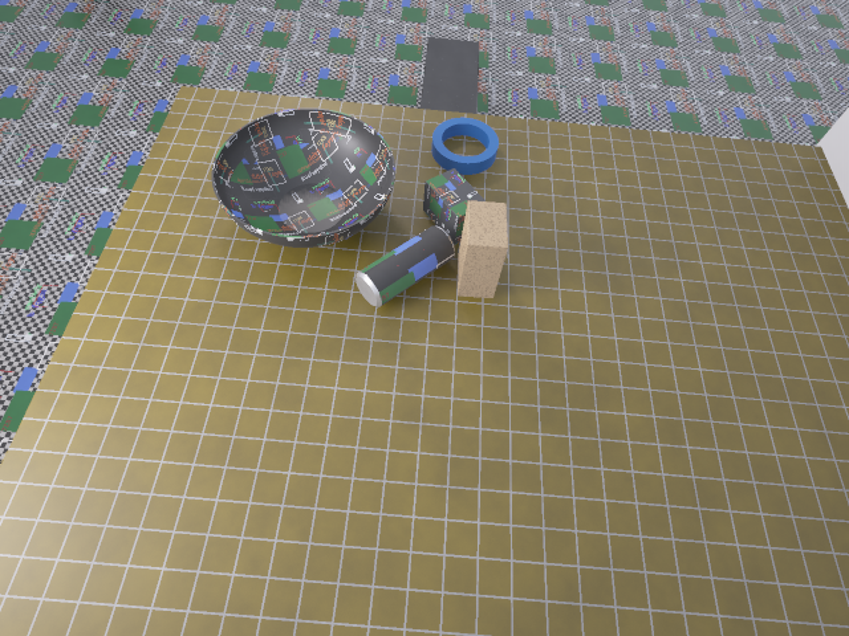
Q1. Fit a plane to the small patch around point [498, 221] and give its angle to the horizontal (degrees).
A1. 0

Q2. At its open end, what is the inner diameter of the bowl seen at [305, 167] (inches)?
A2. 9

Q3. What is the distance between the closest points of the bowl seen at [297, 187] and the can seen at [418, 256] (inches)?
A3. 2

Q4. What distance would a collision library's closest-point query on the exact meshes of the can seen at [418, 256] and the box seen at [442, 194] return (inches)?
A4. 1

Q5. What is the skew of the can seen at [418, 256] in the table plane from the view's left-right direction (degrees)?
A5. 40

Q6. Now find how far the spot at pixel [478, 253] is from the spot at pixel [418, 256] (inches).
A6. 3

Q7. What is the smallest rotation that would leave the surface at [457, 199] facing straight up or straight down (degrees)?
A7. 0

